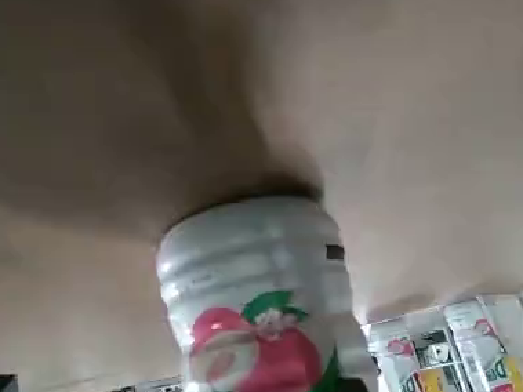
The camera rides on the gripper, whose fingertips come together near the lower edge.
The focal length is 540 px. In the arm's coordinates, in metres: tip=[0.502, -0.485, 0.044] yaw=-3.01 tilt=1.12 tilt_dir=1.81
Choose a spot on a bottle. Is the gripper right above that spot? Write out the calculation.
Bottle: pixel (261, 355)
Where the gripper would land: (149, 223)
Gap right in the image ≈ 0.024 m
Gap up in the image ≈ 0.007 m (measured parallel to the ground, though from here the point appears below the landing spot)
Image right, in the arm's axes = (cos(yaw), sin(yaw)) = (cos(-3.01), sin(-3.01)) = (-0.991, -0.131)
Image up, in the arm's axes = (-sin(yaw), cos(yaw)) = (0.131, -0.991)
Move = gap right × image right + gap up × image up = 0.024 × (-0.991, -0.131) + 0.007 × (0.131, -0.991) = (-0.023, -0.010) m
Target = tip + move = (0.502, -0.485) + (-0.023, -0.010) = (0.479, -0.495) m
Length of the move = √((-0.023)² + (-0.010)²) = 0.025 m
Lined up (within 0.02 m)? 0.025 ≥ 0.02, so no
